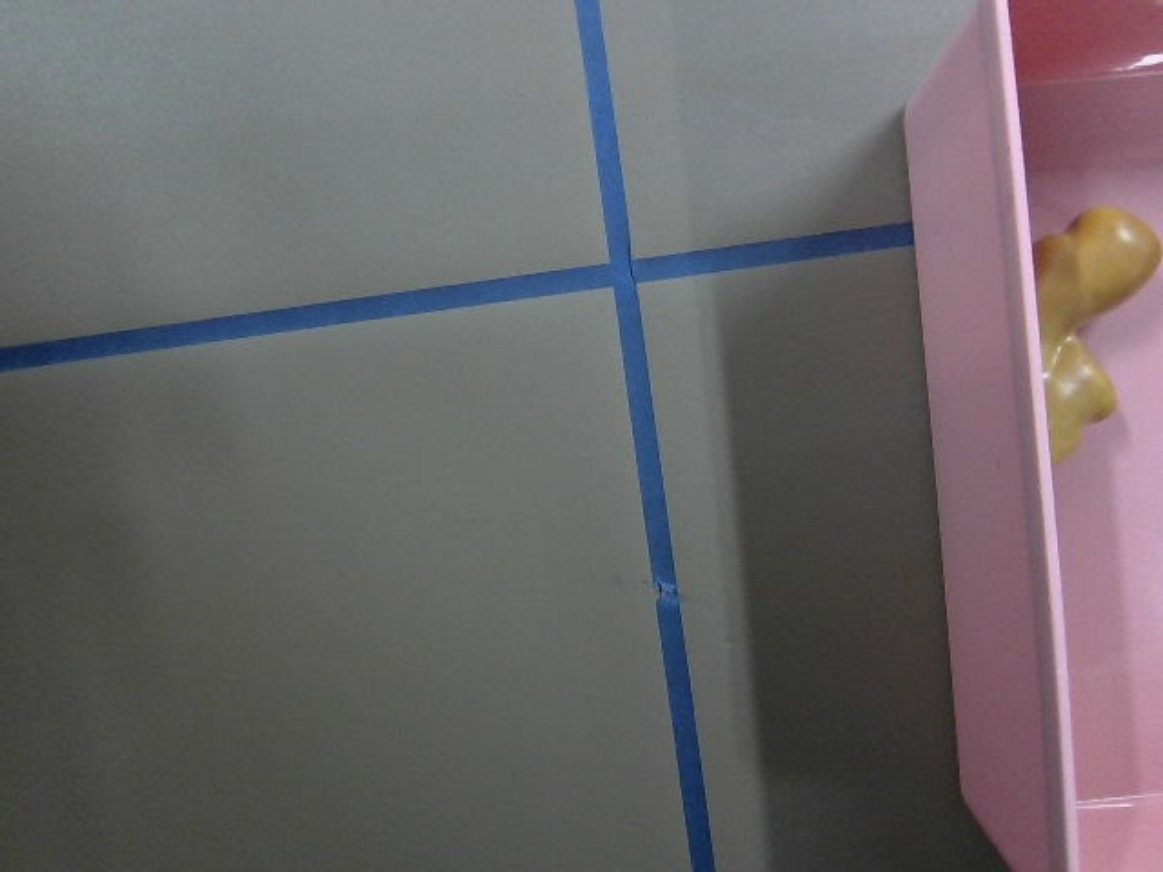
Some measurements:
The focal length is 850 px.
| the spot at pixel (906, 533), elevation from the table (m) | 0.000 |
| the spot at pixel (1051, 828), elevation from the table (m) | 0.094 |
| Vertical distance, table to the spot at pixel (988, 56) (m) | 0.092 |
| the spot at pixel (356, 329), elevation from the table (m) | 0.000 |
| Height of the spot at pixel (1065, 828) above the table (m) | 0.100 |
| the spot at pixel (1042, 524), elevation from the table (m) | 0.102 |
